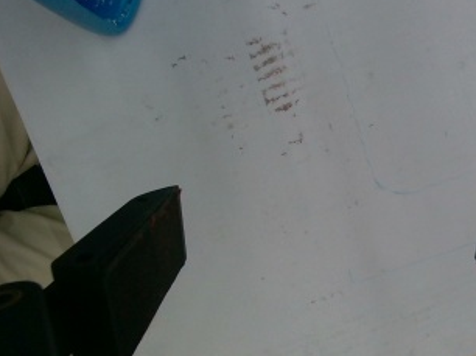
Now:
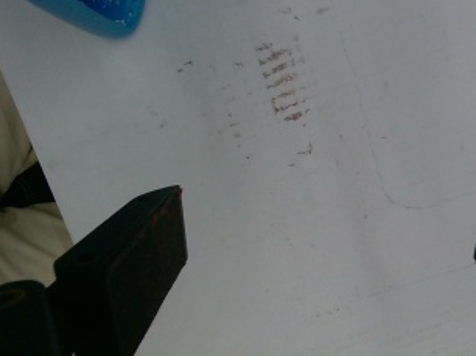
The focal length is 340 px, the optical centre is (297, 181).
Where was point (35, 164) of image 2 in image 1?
[32, 166]
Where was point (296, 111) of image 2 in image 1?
[286, 101]
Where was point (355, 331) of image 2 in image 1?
[350, 317]
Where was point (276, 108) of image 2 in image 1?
[267, 99]
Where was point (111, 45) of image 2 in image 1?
[107, 43]
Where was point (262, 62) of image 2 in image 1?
[252, 56]
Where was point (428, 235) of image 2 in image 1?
[417, 219]
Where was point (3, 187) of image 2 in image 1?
[0, 191]
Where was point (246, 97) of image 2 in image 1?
[238, 89]
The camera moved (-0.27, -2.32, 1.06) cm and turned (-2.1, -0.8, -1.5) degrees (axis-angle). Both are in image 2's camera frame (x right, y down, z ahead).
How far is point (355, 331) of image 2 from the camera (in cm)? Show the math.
Same point in image 1: (350, 317)
Lens distortion: small
Corrected for the turn = (350, 317) rotated by (2.1, 0.8, 1.5) degrees = (351, 304)
Parallax in y = 304 - 331 = -27 px
Pixels from centre = 304 - 181 = 123 px
Depth = (focal length × move down - pixels from centre × move ahead) / parallax = (340 × (-2.32) - 123 × 1.06) / (-27) = (-788.8 - 130.38) / (-27) = -919.18 / (-27) = 34.0 cm
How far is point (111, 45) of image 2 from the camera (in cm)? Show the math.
Same point in image 1: (107, 43)
Lens distortion: small
Corrected for the turn = (107, 43) rotated by (2.1, 0.8, 1.5) degrees = (114, 24)
Parallax in y = 24 - 45 = -21 px
Pixels from centre = 24 - 181 = -157 px
Depth = (focal length × move down - pixels from centre × move ahead) / parallax = (340 × (-2.32) - (-157) × 1.06) / (-21) = (-788.8 - (-166.42)) / (-21) = -622.38 / (-21) = 29.6 cm
